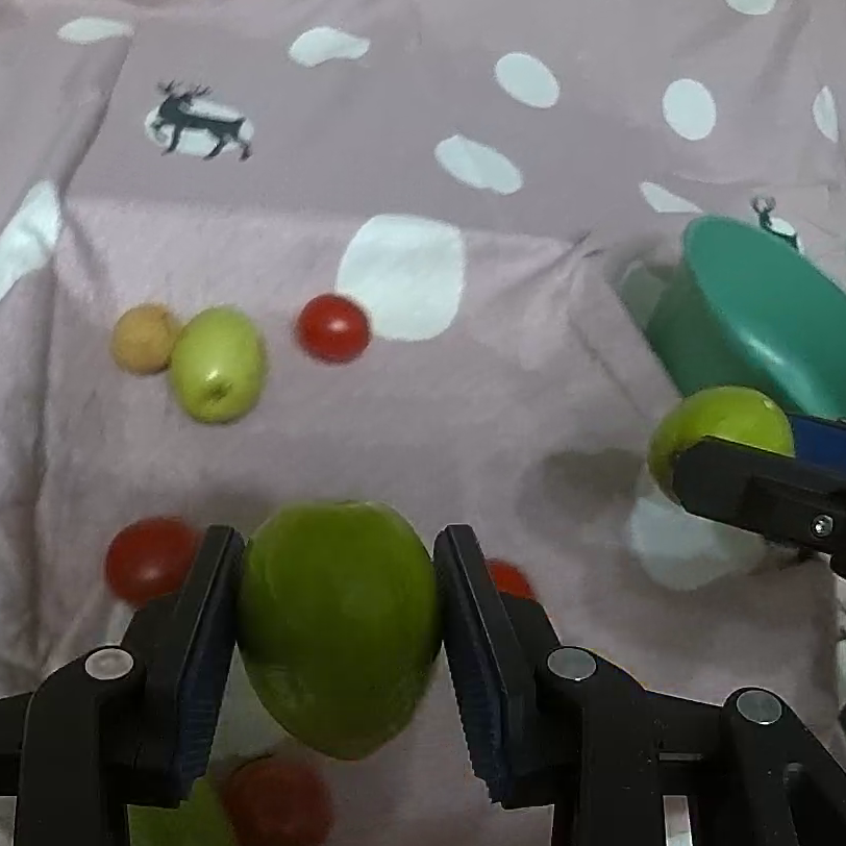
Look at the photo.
Which direction should the green apple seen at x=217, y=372 be pushed, away from the camera or toward the camera, so it ends up the same distance from the lens as the green fruit seen at x=338, y=607?
A) toward the camera B) away from the camera
=> A
After a horizontal flip (left swapped with right), which half of the image would the red tomato seen at x=280, y=804 be in, right or left?
A) left B) right
=> B
If the green fruit seen at x=338, y=607 were perfectly sharp in this shot, would any blur on the green apple come from it being in front of the focus or behind the focus?
A) behind the focus B) in front of the focus
=> A
Mirror this picture across its horizontal midline: is the green apple now right or left of centre?
A) left B) right
=> A
To move the red tomato seen at x=280, y=804 toward the middle of the image, do I slide it right or left?
A) left B) right
=> B
